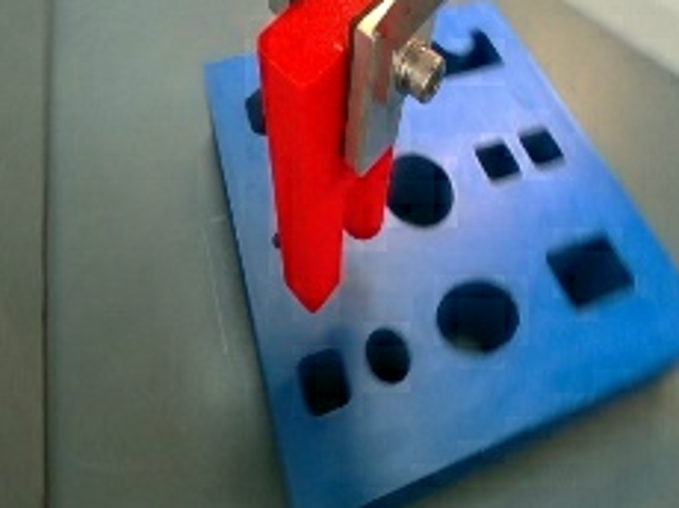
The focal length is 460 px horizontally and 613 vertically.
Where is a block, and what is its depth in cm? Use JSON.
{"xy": [485, 311], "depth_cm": 26.2}
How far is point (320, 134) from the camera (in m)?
0.13
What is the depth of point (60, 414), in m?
0.26
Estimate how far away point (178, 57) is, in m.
0.40
